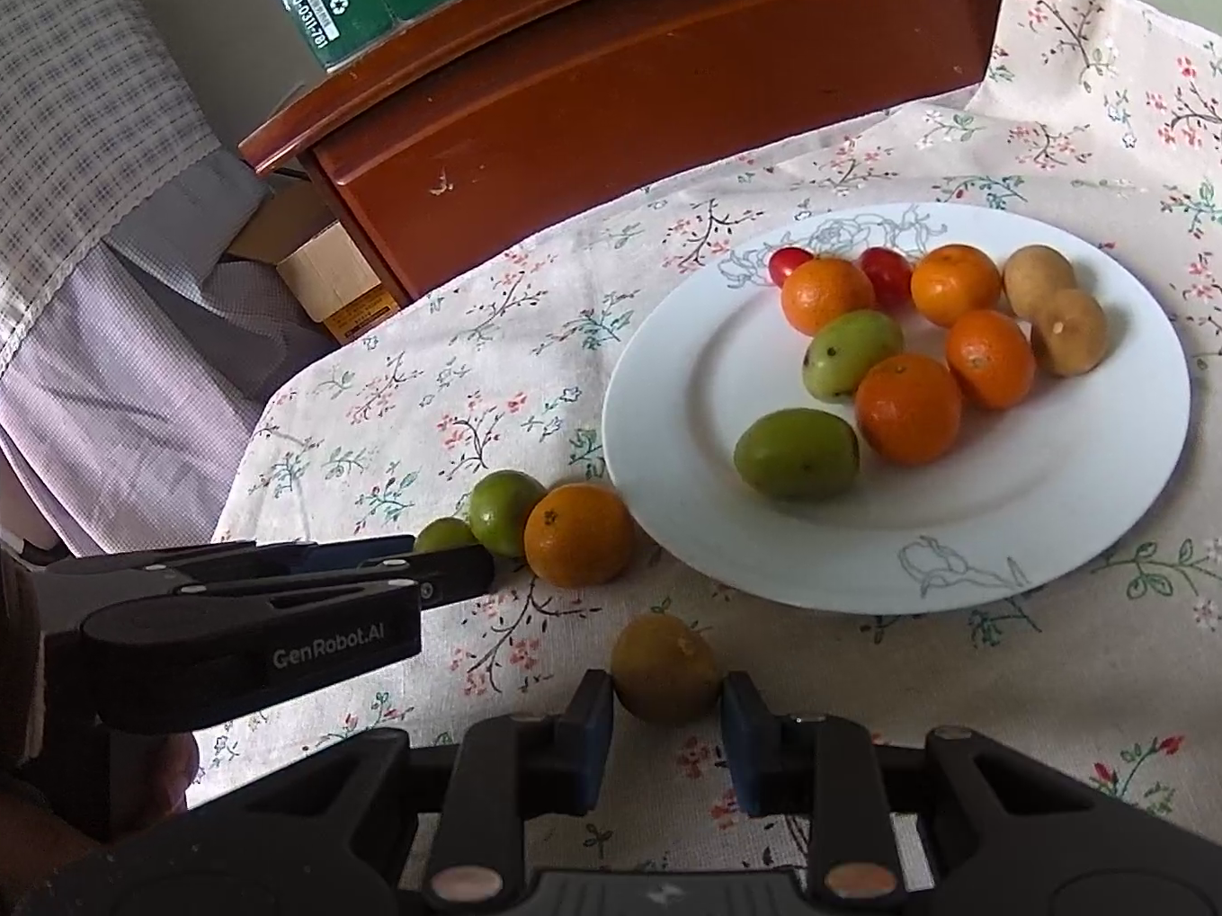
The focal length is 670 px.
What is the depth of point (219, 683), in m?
0.109
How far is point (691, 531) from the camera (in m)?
0.191
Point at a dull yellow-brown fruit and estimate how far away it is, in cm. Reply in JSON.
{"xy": [664, 668], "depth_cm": 14.0}
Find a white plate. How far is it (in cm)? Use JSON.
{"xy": [1123, 483], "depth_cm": 15.0}
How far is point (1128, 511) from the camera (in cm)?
14.3
